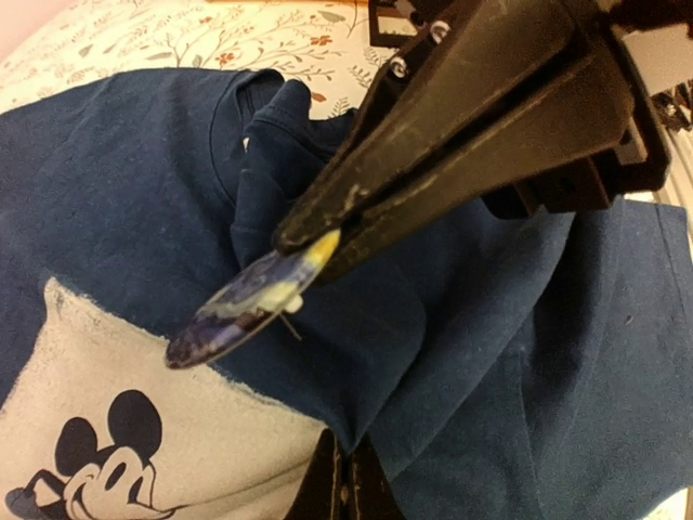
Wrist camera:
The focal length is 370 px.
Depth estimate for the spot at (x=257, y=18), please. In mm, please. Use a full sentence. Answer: From the lens, the spot at (x=257, y=18) is about 279 mm away.
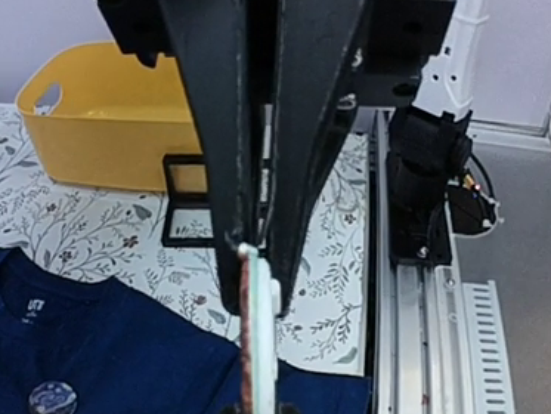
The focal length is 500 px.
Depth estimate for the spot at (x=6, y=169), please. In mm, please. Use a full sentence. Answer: From the lens, the spot at (x=6, y=169) is about 637 mm away.
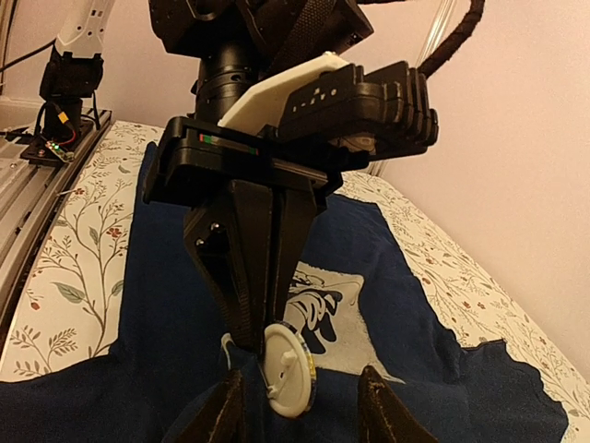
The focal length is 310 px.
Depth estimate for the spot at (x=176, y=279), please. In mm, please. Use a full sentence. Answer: From the lens, the spot at (x=176, y=279) is about 260 mm away.
